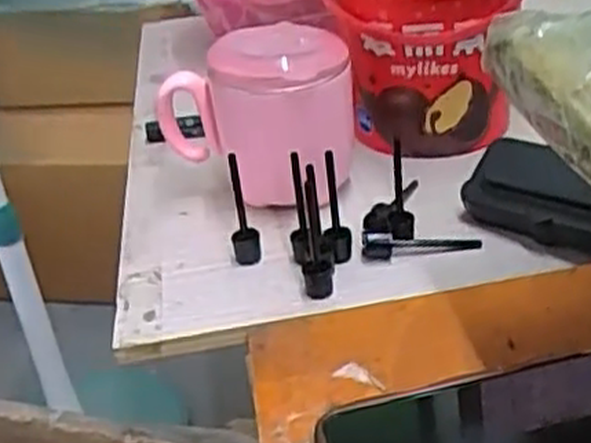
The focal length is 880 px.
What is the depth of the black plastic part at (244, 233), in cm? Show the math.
Endpoints: (233, 153), (241, 265)
True size: about 5.9 cm
Size in pixels = sqrt((241 - 233)^2 + (265 - 153)^2) = 112 px
Depth = focal length * true size / size in pixels = 880 * 5.9 / 112 = 46.4 cm
